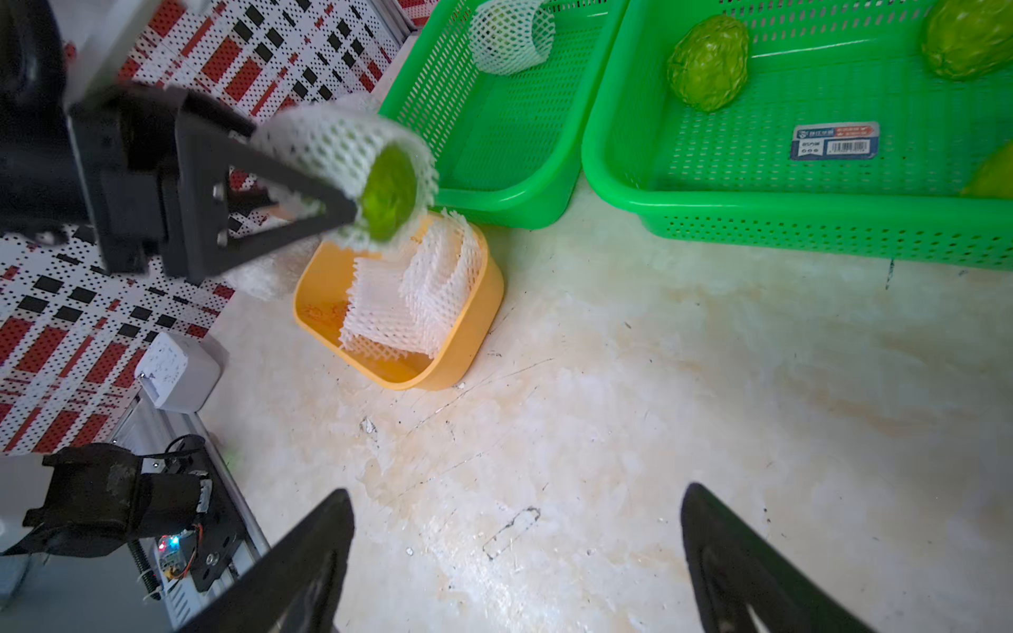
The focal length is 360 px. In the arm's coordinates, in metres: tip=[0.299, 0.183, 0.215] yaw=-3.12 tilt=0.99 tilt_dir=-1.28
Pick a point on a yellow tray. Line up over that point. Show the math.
Yellow tray: at (322, 291)
Going straight down, the gripper lands at: (615, 511)
Offset right in the image ~ -0.325 m
Offset up in the image ~ 0.223 m
Image right, in the arm's axes = (cos(yaw), sin(yaw)) = (cos(-3.12), sin(-3.12)) = (-1.000, -0.022)
Image up, in the arm's axes = (-sin(yaw), cos(yaw)) = (0.022, -1.000)
Move = offset right * image right + offset up * image up = -0.325 * (-1.000, -0.022) + 0.223 * (0.022, -1.000) = (0.330, -0.216) m
Goal = tip + move = (0.299, 0.183) + (0.330, -0.216) = (0.629, -0.033) m
Length of the move = sqrt(0.330**2 + (-0.216)**2) = 0.394 m
Lined up before the move (within 0.02 m)? 0.394 >= 0.02, so no
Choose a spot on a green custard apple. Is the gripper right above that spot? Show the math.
Green custard apple: at (708, 58)
Going straight down, the gripper lands at: (615, 511)
Offset right in the image ~ 0.128 m
Offset up in the image ~ 0.326 m
Image right, in the arm's axes = (cos(yaw), sin(yaw)) = (cos(-3.12), sin(-3.12)) = (-1.000, -0.022)
Image up, in the arm's axes = (-sin(yaw), cos(yaw)) = (0.022, -1.000)
Move = offset right * image right + offset up * image up = 0.128 * (-1.000, -0.022) + 0.326 * (0.022, -1.000) = (-0.121, -0.329) m
Goal = tip + move = (0.299, 0.183) + (-0.121, -0.329) = (0.178, -0.146) m
Length of the move = sqrt((-0.121)**2 + (-0.329)**2) = 0.351 m
Lined up (within 0.02 m)? 0.351 >= 0.02, so no
